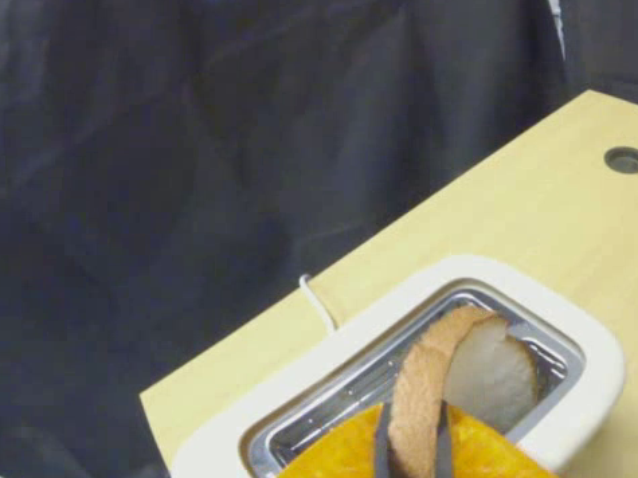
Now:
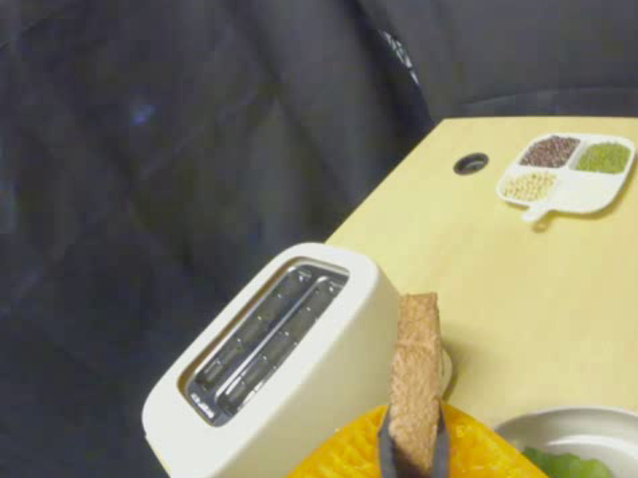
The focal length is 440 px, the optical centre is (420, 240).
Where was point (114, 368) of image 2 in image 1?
[115, 276]
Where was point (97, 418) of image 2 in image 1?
[81, 329]
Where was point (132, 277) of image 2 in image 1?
[163, 182]
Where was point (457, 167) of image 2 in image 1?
[607, 156]
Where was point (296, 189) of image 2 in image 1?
[392, 113]
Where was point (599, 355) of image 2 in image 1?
out of view
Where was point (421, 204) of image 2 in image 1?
[562, 192]
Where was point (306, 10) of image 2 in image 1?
out of view
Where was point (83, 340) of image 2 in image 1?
[84, 245]
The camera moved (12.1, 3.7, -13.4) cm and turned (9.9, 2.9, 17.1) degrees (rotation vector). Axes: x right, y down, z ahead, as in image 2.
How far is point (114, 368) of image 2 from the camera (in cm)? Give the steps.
In image 1: (115, 276)
Lens distortion: too large to triangulate
Depth ≈ 65.3 cm
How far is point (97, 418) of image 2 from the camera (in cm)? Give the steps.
In image 1: (81, 329)
Lens distortion: too large to triangulate
Depth ≈ 63.1 cm
